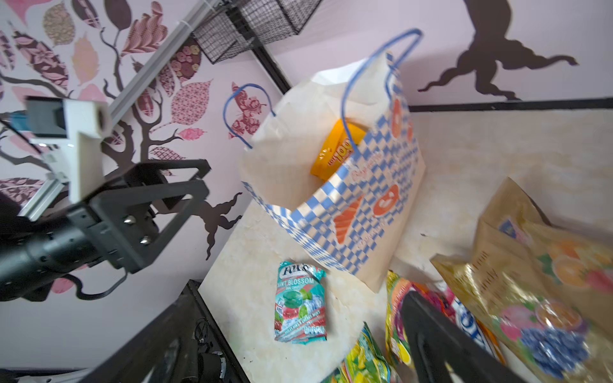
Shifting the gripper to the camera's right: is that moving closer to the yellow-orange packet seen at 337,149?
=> Yes
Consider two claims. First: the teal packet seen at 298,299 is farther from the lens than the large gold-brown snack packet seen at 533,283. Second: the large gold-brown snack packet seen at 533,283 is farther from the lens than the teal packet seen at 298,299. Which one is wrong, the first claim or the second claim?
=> The second claim
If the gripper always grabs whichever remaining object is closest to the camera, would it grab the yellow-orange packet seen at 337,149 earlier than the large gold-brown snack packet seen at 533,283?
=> No
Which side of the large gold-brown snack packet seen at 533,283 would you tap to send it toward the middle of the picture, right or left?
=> Right
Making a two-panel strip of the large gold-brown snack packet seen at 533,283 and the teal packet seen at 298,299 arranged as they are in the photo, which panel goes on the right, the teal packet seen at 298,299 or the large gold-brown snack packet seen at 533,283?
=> The large gold-brown snack packet
